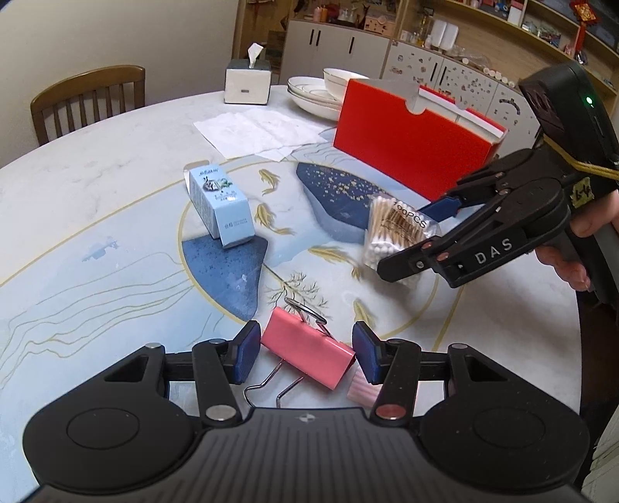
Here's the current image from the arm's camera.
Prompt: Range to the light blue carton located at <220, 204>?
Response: From the lens, the light blue carton located at <220, 204> is about 21.3 centimeters away.

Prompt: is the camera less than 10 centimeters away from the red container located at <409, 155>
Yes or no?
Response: No.

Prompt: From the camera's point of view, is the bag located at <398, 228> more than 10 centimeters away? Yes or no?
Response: Yes.

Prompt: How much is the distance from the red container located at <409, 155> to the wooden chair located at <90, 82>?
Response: The vector from the red container located at <409, 155> to the wooden chair located at <90, 82> has a length of 104.8 centimeters.

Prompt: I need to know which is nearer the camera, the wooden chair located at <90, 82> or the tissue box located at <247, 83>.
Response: Of the wooden chair located at <90, 82> and the tissue box located at <247, 83>, the lower depth value goes to the tissue box.

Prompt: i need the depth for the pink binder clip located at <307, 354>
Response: The z-distance from the camera to the pink binder clip located at <307, 354> is 14.7 centimeters.

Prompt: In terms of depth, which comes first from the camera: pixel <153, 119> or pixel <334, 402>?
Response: Between pixel <153, 119> and pixel <334, 402>, the lens is nearest to pixel <334, 402>.

